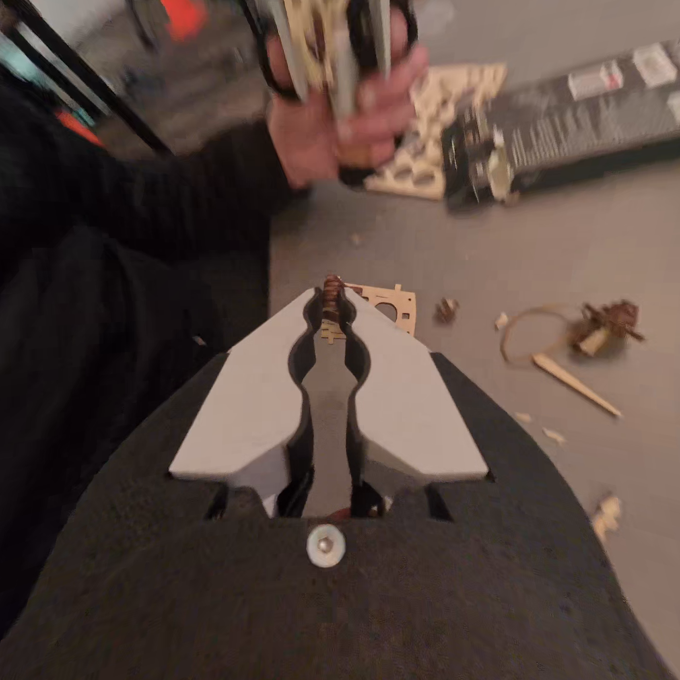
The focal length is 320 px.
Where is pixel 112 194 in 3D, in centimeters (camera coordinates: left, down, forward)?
(21.9, -14.0, 29.5)

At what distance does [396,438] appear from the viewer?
72 millimetres

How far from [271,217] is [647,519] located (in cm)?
37.3

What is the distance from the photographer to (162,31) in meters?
2.702

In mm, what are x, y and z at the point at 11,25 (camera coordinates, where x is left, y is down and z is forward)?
(1906, -1824, 1709)

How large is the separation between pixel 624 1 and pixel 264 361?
47.9 centimetres

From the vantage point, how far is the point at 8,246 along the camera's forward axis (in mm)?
209

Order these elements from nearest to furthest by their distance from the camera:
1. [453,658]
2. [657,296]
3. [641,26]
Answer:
1. [453,658]
2. [657,296]
3. [641,26]

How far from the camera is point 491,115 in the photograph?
0.269 m

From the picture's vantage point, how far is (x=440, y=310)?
24.8 cm

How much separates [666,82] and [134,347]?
435 millimetres

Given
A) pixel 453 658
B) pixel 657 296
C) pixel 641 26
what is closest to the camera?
pixel 453 658

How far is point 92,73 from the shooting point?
19.13 inches

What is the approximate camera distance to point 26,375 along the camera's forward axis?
7.53 inches

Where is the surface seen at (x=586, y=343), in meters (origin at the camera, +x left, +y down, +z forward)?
(-0.151, 0.001, 0.205)

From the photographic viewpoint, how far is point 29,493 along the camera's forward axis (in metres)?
0.182

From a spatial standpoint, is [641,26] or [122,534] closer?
[122,534]

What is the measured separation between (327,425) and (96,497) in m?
0.205

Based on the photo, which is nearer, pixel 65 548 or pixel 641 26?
pixel 65 548

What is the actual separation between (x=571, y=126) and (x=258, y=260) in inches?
11.68

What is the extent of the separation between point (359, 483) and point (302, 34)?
0.853 ft

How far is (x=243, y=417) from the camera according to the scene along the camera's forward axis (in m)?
0.075
